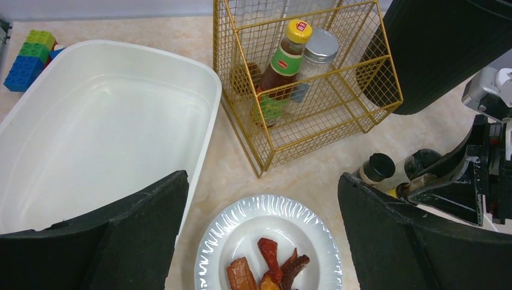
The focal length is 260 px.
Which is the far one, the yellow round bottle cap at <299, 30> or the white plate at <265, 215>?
The white plate, it's more distant.
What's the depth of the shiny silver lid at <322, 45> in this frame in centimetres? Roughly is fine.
I'd say 37 centimetres.
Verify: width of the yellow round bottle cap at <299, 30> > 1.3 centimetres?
Yes
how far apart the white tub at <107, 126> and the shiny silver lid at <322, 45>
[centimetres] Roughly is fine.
Roughly 38 centimetres in a straight line.
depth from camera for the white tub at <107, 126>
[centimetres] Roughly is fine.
Roughly 46 centimetres.
